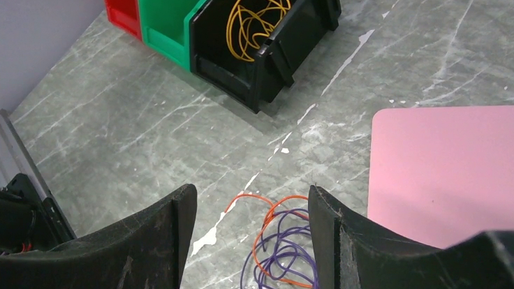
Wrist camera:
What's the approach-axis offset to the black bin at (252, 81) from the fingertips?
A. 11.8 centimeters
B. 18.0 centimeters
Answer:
B
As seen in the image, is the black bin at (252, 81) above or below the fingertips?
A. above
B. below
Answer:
A
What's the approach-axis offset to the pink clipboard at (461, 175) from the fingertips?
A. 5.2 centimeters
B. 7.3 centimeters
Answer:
B
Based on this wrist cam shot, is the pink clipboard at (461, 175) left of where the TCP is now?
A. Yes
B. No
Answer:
B
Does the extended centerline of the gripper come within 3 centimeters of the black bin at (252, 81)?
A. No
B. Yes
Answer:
A
